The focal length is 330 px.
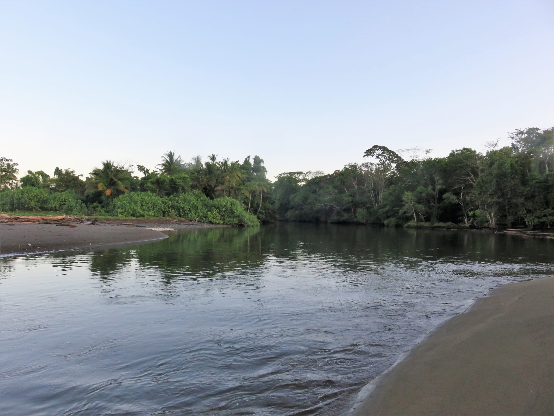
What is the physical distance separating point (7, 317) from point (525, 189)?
45800 millimetres

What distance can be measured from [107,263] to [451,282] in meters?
13.6

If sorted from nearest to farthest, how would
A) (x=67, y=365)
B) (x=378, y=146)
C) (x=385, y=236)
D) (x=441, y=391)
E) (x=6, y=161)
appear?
1. (x=441, y=391)
2. (x=67, y=365)
3. (x=385, y=236)
4. (x=6, y=161)
5. (x=378, y=146)

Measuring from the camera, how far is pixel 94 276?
11.3 metres

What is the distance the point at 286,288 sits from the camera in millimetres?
10195

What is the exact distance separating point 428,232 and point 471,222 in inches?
416

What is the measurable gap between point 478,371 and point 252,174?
74.2 metres

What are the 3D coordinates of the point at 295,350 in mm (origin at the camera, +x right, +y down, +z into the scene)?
(306, 2380, 5422)

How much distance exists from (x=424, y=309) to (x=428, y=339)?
2434mm

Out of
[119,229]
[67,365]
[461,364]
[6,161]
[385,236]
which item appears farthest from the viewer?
[6,161]

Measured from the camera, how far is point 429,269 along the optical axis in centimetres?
1378

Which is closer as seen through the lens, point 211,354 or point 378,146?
point 211,354

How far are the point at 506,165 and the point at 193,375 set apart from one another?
43.3 meters

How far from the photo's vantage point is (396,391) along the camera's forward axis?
3.73 metres

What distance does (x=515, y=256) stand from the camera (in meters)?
17.8

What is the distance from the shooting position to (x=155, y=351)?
5.40 meters

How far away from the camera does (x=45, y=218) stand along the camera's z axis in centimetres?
2481

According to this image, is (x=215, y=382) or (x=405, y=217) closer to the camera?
(x=215, y=382)

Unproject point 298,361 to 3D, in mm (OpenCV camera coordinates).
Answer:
(332, 2366, 5023)

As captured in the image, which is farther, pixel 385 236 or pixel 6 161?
pixel 6 161

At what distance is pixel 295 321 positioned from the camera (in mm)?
6965

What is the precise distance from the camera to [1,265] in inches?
501

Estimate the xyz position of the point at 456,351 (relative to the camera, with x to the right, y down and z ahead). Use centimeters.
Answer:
(254, 202, 460)
